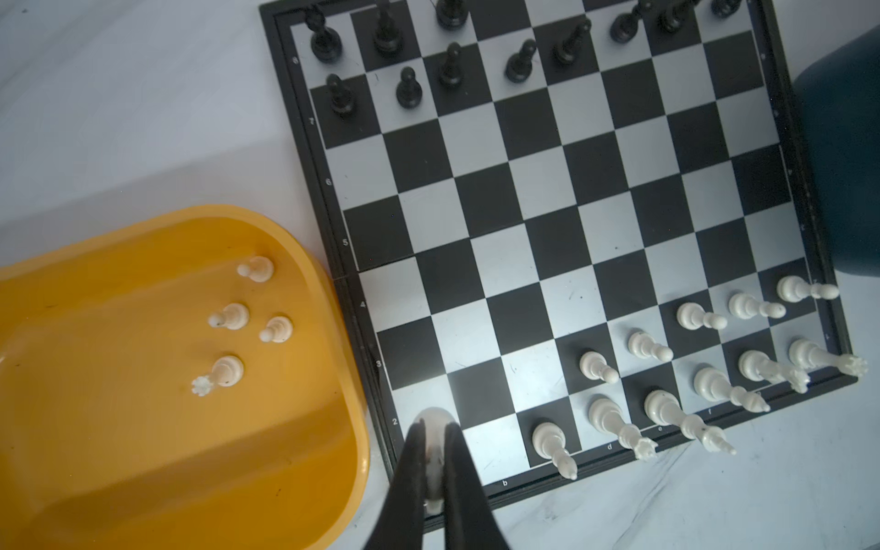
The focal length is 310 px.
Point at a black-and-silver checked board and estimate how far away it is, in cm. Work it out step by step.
Position in the image: (571, 214)
Endpoints: (333, 268), (793, 143)
Size in the image = √((793 − 333)² + (268 − 143)²) = 477 px
Real size ≈ 30.9 cm
Depth = focal length × real size ÷ size in the image = 310 × 30.9 ÷ 477 = 20.1 cm
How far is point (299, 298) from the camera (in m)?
0.205
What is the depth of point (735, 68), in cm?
20.2
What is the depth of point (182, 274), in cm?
20.0
